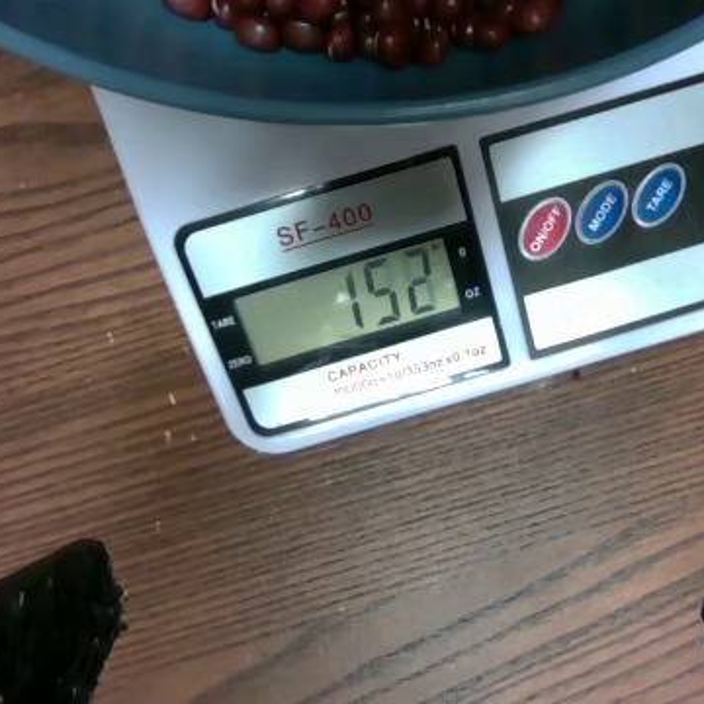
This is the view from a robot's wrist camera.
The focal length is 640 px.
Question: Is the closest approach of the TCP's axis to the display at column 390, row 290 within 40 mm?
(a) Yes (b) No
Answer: a

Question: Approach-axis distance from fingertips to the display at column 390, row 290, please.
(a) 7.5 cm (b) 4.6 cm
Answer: a

